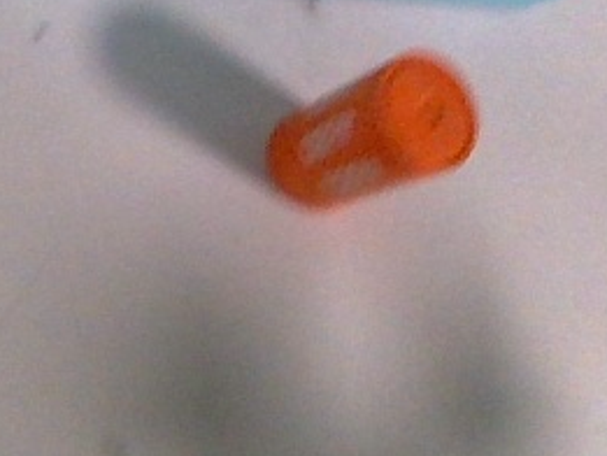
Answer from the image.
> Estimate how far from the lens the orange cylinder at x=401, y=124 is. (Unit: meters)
It's 0.331 meters away.
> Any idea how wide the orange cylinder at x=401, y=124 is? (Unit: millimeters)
Around 41 millimeters, I'd say.
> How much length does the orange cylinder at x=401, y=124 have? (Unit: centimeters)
I'd guess 8.7 centimeters.
